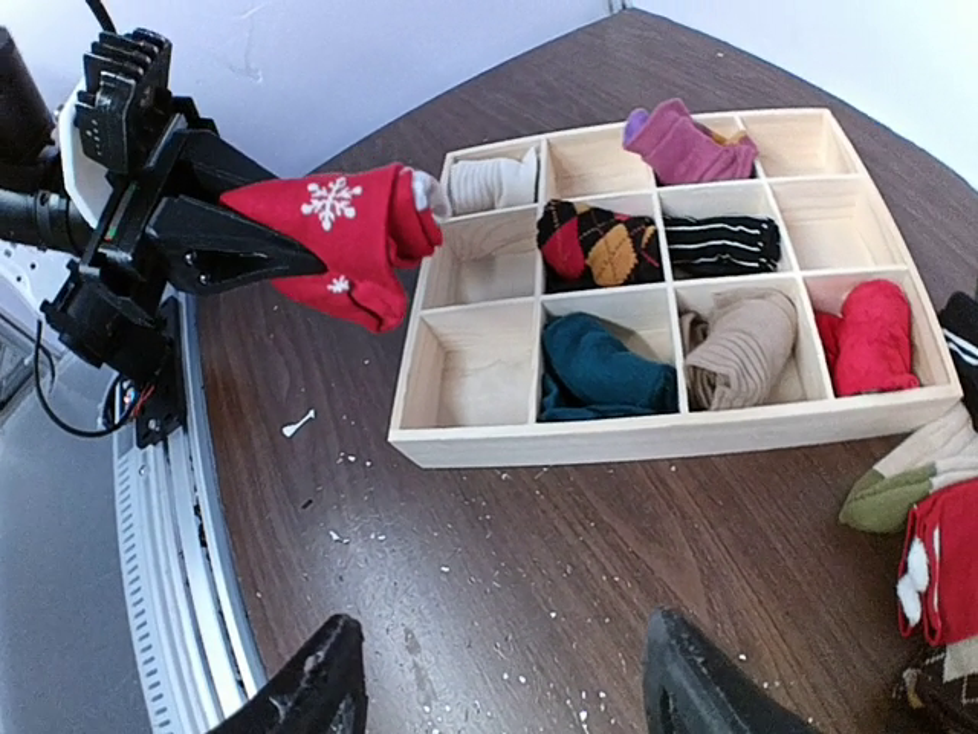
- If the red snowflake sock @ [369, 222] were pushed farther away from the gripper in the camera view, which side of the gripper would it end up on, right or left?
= left
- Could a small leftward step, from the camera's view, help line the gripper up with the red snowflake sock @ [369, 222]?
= yes
